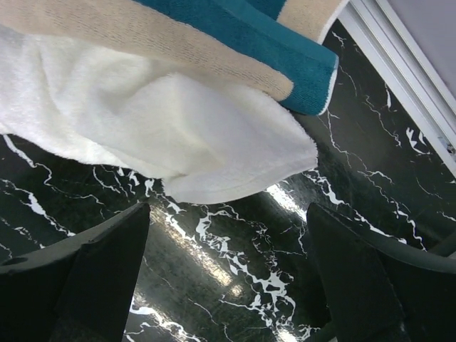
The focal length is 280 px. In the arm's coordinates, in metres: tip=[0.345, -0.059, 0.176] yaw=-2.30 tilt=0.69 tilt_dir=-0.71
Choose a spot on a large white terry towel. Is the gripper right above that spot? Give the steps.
Large white terry towel: at (179, 128)
Where the gripper would land: (230, 174)
Gap right in the picture ≈ -0.044 m
Gap up in the picture ≈ 0.041 m
Picture right, in the arm's axes = (cos(yaw), sin(yaw)) = (cos(-2.30), sin(-2.30)) = (-0.666, -0.746)
Picture up, in the arm's axes = (-sin(yaw), cos(yaw)) = (0.746, -0.666)
Move = gap right * picture right + gap up * picture up = -0.044 * (-0.666, -0.746) + 0.041 * (0.746, -0.666) = (0.060, 0.006) m
New position = tip + move = (0.345, -0.059) + (0.060, 0.006) = (0.405, -0.053) m
Length of the move = sqrt(0.060^2 + 0.006^2) = 0.060 m
Lined up (within 0.02 m)? 0.060 >= 0.02, so no
